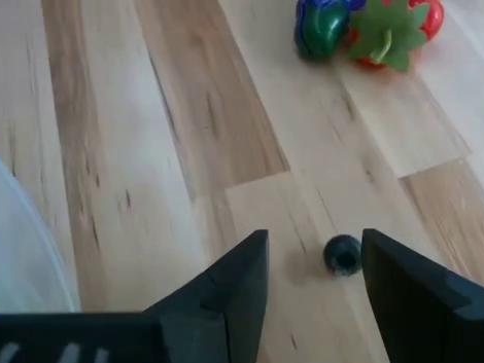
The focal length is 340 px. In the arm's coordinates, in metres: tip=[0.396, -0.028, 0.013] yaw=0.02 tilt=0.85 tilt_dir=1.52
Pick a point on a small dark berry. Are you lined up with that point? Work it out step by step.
Small dark berry: pixel (342, 255)
Where the gripper would land, going straight down: (309, 262)
Gap right in the picture ~ 0.012 m
Gap up in the picture ~ 0.002 m
Picture right, in the arm's axes = (cos(yaw), sin(yaw)) = (cos(0.02), sin(0.02)) = (1.000, 0.020)
Picture up, in the arm's axes = (-sin(yaw), cos(yaw)) = (-0.020, 1.000)
Move = gap right * picture right + gap up * picture up = 0.012 * (1.000, 0.020) + 0.002 * (-0.020, 1.000) = (0.012, 0.002) m
New position = tip + move = (0.396, -0.028) + (0.012, 0.002) = (0.408, -0.026) m
Length of the move = sqrt(0.012**2 + 0.002**2) = 0.012 m
Lined up (within 0.02 m)? 0.012 < 0.02, so yes
